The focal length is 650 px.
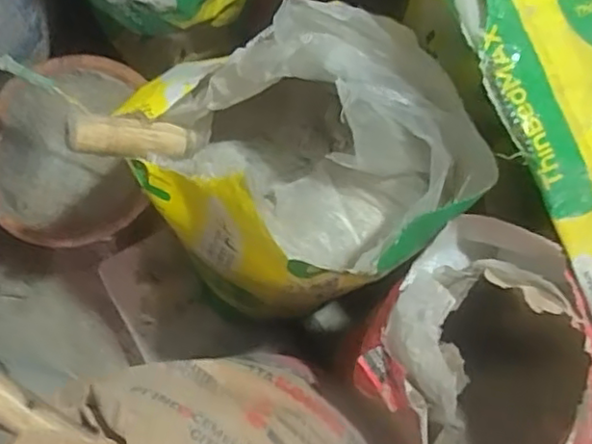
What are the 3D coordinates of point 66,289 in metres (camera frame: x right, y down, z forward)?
(-0.380, 0.112, 1.084)

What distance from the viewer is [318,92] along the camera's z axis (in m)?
0.695

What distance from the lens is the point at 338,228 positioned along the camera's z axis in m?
0.607

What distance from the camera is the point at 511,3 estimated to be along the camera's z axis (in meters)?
0.487

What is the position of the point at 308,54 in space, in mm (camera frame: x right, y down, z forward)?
(11, -141, 551)

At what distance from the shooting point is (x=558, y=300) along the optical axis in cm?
52.8

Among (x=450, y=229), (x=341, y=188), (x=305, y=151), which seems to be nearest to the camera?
(x=450, y=229)

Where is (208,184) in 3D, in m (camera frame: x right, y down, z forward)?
(-0.074, -0.032, 0.554)

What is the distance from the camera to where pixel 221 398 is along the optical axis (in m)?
0.528

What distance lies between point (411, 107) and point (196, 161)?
7.54 inches

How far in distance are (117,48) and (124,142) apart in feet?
1.888

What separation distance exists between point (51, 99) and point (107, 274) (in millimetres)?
275

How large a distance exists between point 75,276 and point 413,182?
677mm

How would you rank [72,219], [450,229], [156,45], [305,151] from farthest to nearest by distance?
[156,45], [72,219], [305,151], [450,229]

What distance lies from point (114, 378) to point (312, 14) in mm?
325

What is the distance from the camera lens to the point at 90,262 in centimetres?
109.2

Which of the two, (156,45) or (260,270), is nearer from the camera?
(260,270)

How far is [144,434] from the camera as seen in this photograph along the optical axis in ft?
1.513

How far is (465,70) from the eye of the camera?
0.613 metres

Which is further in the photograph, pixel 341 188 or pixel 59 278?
pixel 59 278

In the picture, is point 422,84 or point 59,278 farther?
point 59,278

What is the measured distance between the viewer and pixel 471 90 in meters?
0.620

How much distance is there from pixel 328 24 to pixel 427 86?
105 mm
